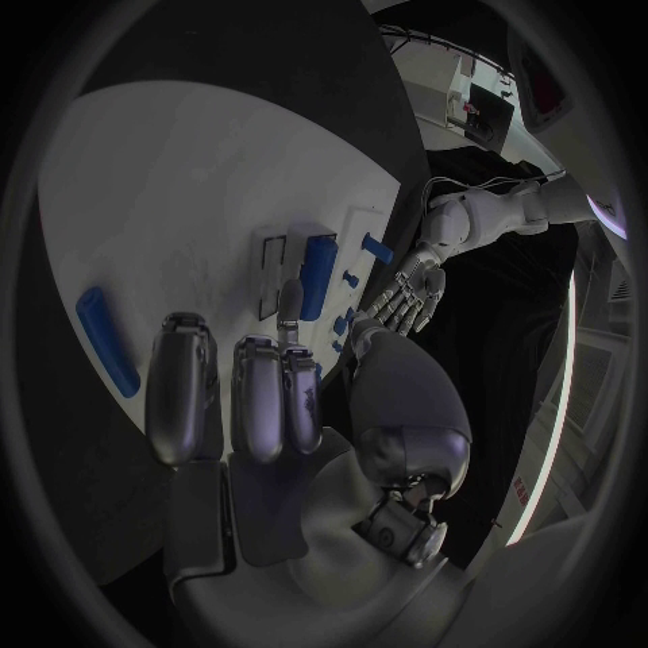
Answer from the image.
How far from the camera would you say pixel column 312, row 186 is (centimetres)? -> 12
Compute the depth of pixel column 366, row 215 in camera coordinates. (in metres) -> 0.20
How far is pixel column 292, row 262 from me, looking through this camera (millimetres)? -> 130
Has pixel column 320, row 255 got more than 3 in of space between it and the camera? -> Yes.
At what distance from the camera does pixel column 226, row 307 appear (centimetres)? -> 11
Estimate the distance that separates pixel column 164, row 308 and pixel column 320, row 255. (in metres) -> 0.10
